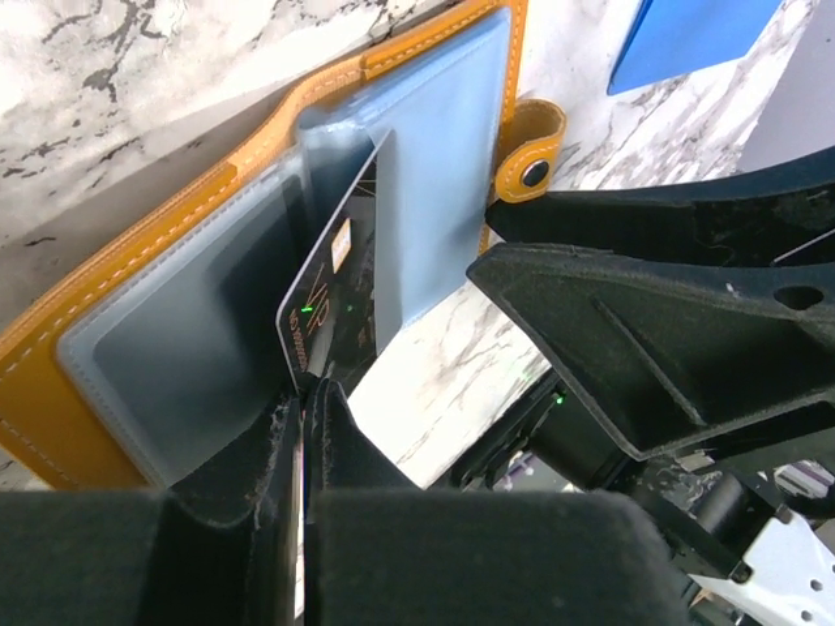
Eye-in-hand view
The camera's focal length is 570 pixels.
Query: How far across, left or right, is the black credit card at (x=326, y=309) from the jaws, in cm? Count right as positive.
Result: 0.5
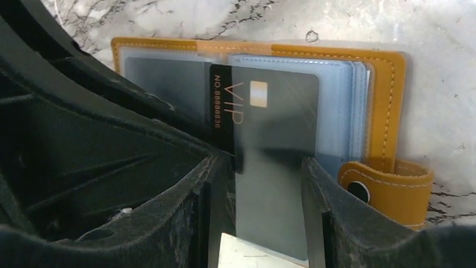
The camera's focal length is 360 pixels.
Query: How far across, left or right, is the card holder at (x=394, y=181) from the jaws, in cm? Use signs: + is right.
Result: 5.0
